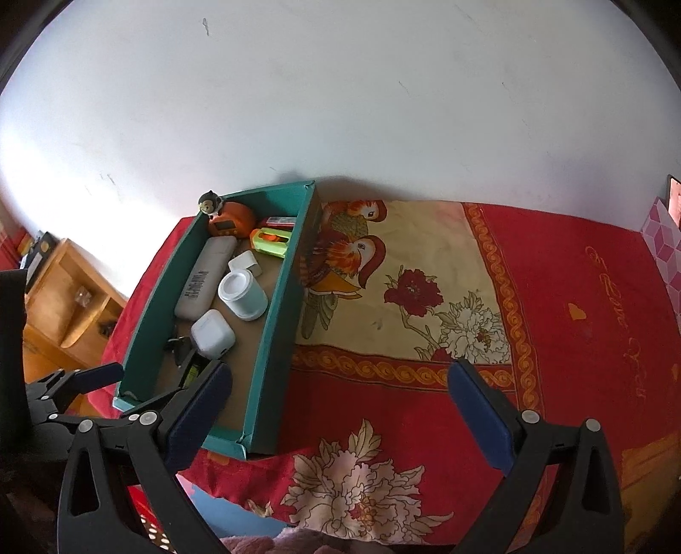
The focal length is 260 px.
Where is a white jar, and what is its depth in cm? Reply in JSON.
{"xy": [239, 291], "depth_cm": 25.2}
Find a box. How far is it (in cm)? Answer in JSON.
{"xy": [294, 199], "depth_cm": 35.2}
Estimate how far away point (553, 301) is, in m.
0.23
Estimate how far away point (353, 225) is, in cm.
34.7
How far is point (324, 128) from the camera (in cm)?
29.5
